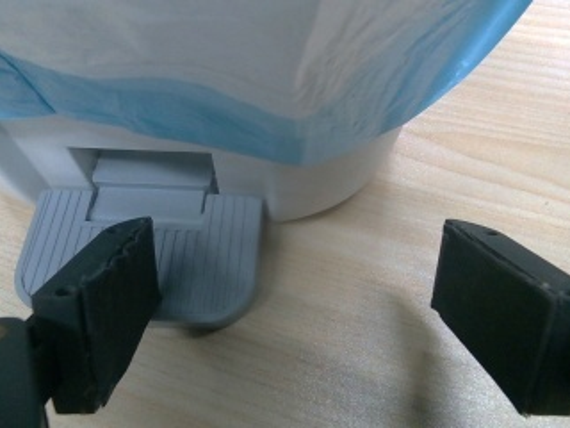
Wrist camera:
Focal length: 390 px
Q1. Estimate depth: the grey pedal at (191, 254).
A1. about 4.5 inches

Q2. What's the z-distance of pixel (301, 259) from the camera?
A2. about 5.0 inches

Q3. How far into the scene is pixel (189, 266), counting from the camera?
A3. about 4.4 inches

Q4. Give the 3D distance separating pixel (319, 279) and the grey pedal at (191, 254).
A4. about 1.6 inches

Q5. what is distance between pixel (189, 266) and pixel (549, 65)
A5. about 7.4 inches

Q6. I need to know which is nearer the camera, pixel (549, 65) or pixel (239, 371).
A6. pixel (239, 371)

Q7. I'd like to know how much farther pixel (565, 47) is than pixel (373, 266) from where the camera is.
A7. about 2.7 inches

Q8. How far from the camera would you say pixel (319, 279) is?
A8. about 4.8 inches

